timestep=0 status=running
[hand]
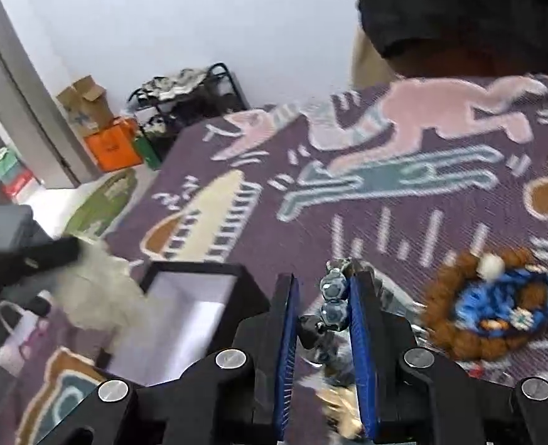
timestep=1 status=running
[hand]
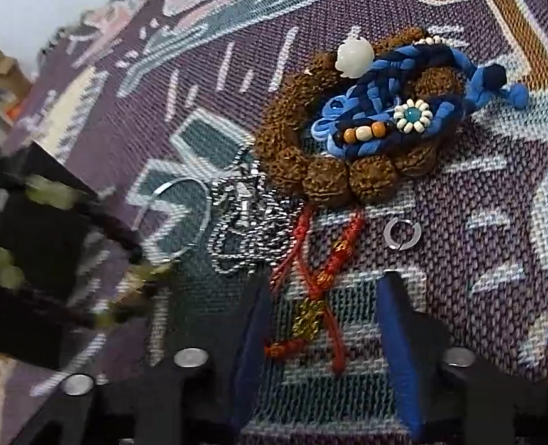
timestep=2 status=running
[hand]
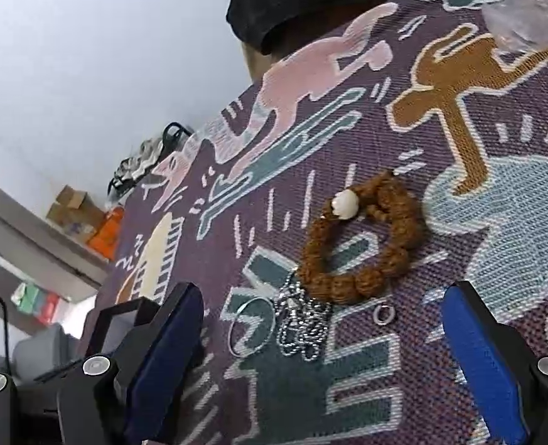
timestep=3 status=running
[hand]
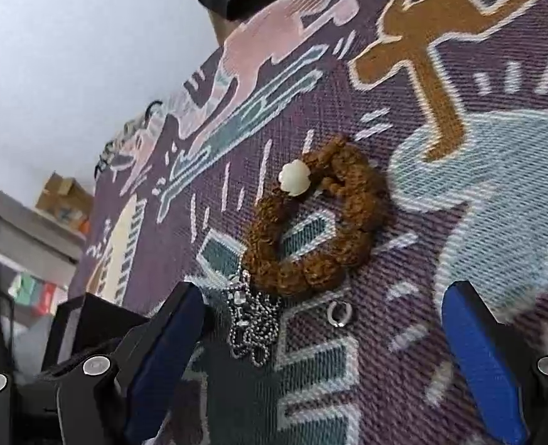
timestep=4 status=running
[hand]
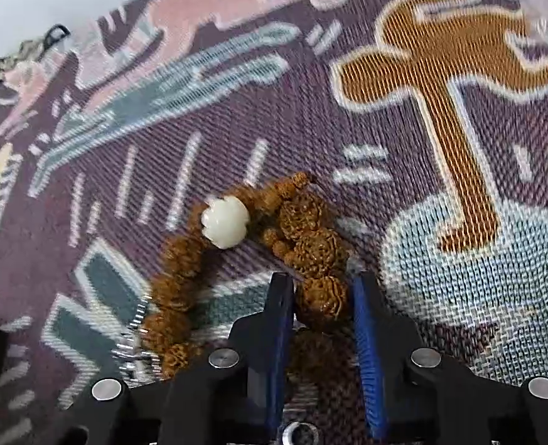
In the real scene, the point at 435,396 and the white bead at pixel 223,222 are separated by 9cm, point to point.
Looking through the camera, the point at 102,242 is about 21cm away.
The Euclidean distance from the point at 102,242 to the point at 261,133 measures 11cm.
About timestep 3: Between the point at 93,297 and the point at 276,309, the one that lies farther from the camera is the point at 93,297.
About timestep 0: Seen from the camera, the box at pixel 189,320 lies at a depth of 35cm.
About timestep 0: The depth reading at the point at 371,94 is 48cm.
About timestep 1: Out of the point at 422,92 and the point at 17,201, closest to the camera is the point at 422,92.
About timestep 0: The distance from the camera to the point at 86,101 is 231cm.
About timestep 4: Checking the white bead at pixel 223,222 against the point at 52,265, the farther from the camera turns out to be the point at 52,265.
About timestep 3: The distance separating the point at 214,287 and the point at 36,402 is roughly 19cm.
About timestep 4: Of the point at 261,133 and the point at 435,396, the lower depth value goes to the point at 435,396.
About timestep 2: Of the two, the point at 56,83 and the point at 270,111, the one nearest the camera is the point at 270,111.
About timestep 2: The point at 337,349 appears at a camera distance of 22cm.
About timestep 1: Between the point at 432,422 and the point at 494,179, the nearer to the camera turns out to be the point at 432,422.
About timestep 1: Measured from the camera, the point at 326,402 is 12cm away.
